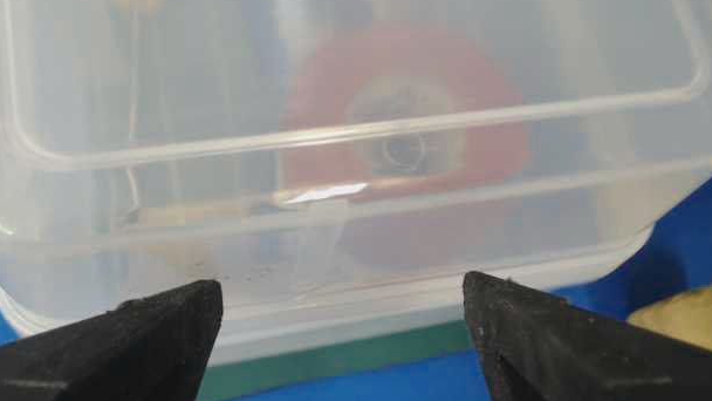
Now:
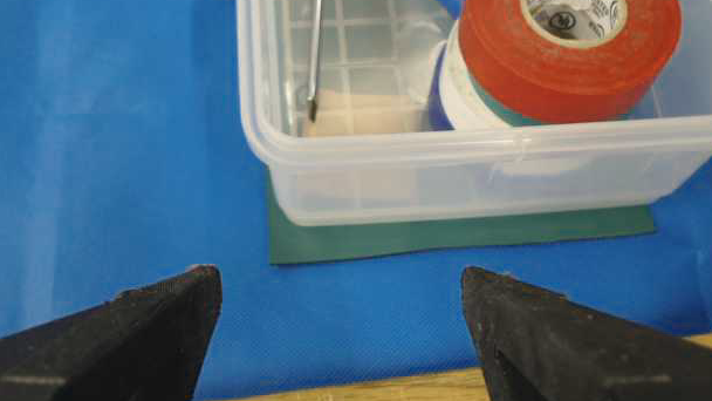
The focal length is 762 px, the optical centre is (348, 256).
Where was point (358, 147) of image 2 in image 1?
hidden
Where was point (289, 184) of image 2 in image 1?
hidden
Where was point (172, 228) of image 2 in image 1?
out of view
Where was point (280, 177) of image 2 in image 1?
hidden
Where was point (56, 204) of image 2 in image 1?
out of view
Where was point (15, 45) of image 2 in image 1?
out of view
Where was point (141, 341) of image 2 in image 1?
on the gripper
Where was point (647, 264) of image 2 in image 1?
hidden
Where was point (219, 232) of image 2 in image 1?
out of view
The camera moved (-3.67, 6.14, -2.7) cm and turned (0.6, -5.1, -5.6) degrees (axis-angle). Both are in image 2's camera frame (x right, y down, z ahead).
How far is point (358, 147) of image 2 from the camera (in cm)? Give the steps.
Same point in image 1: hidden, so can't triangulate
Estimated depth: about 24.7 cm
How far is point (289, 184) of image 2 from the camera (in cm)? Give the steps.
Same point in image 1: hidden, so can't triangulate
Estimated depth: about 27.6 cm
